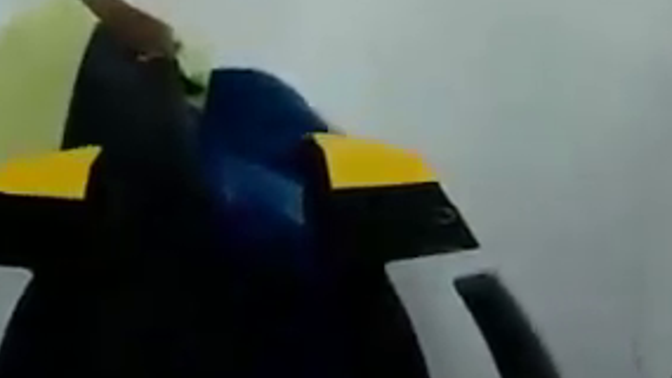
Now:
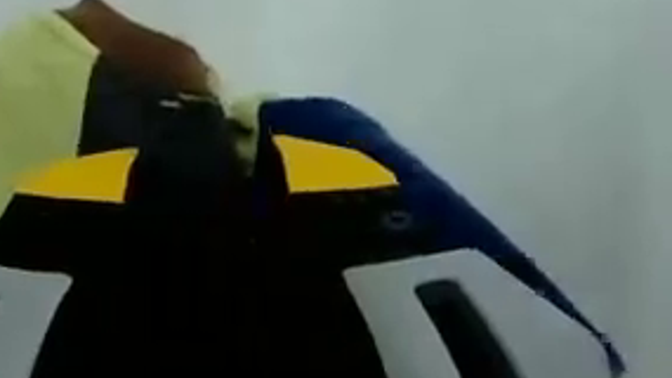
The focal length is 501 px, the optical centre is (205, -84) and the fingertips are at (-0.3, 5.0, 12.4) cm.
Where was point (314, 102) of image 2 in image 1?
[248, 73]
